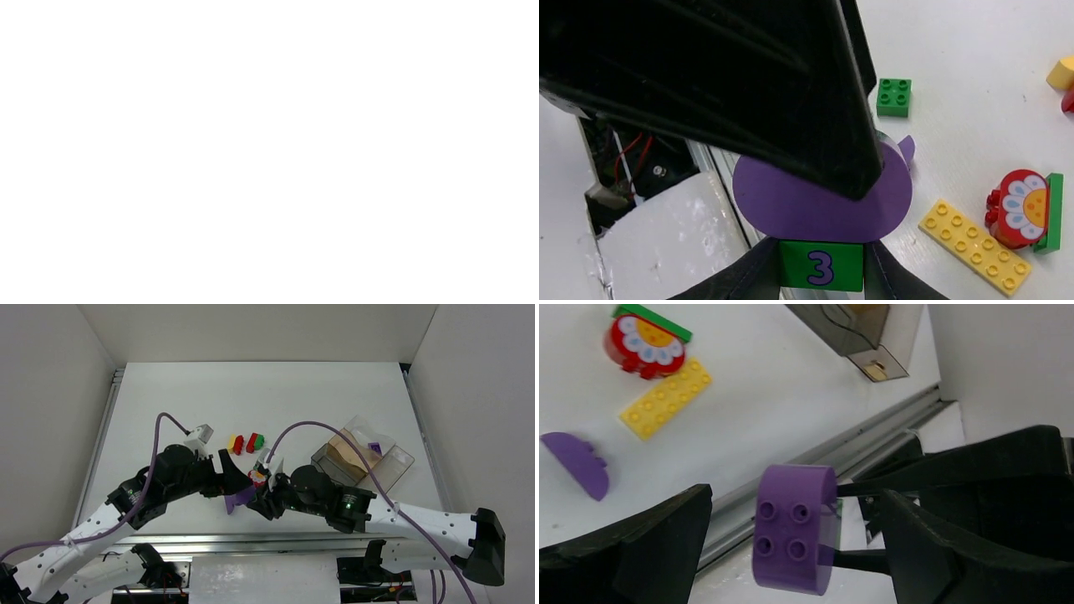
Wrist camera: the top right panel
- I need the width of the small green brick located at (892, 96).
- Roughly 3.2 cm
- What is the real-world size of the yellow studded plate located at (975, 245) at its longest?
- Roughly 9.6 cm
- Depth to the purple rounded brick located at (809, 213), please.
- Roughly 13.0 cm
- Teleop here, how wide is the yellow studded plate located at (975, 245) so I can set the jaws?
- Roughly 3.3 cm
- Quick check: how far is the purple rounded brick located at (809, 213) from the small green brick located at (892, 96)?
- Roughly 25.8 cm
